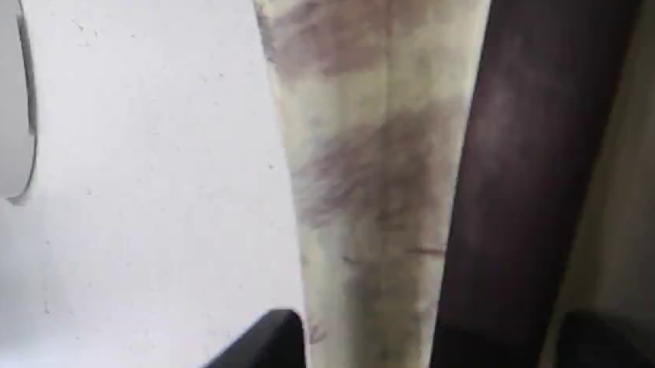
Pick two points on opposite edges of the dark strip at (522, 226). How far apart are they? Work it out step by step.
Actual size ≈ 1.7 cm
Edge pixels: (454, 207), (571, 240)
Size in pixels = √((571 - 454)² + (240 - 207)²) = 122 px
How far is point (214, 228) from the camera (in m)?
0.22
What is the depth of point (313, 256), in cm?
12.5
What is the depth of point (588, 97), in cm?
9.2
